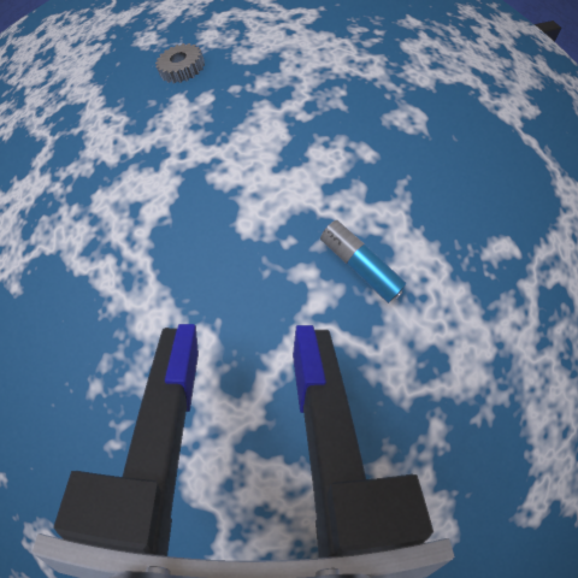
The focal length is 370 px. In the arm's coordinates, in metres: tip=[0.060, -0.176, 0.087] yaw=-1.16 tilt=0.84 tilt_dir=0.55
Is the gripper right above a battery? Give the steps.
Battery: pixel (363, 261)
Spot straight below the gripper: (260, 353)
Error right in the picture ≈ 0.053 m
Error up in the picture ≈ 0.044 m
Picture right, in the arm's axes = (cos(yaw), sin(yaw)) = (cos(-1.16), sin(-1.16)) = (0.399, -0.917)
Picture up, in the arm's axes = (-sin(yaw), cos(yaw)) = (0.917, 0.399)
Move = error right · picture right + error up · picture up = 0.053 · (0.399, -0.917) + 0.044 · (0.917, 0.399) = (0.061, -0.031) m
Target = tip + move = (0.060, -0.176) + (0.061, -0.031) = (0.121, -0.207) m
Distance to move = √(0.061² + (-0.031)²) = 0.068 m
Lined up (within 0.02 m)? 0.068 ≥ 0.02, so no
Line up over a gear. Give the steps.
Gear: pixel (183, 68)
Spot straight below the gripper: (260, 353)
Error right in the picture ≈ -0.054 m
Error up in the picture ≈ 0.204 m
Picture right, in the arm's axes = (cos(yaw), sin(yaw)) = (cos(-1.16), sin(-1.16)) = (0.399, -0.917)
Picture up, in the arm's axes = (-sin(yaw), cos(yaw)) = (0.917, 0.399)
Move = error right · picture right + error up · picture up = -0.054 · (0.399, -0.917) + 0.204 · (0.917, 0.399) = (0.166, 0.131) m
Target = tip + move = (0.060, -0.176) + (0.166, 0.131) = (0.226, -0.045) m
Distance to move = √(0.166² + 0.131²) = 0.211 m
Already lined up (within 0.02 m)? 0.211 ≥ 0.02, so no
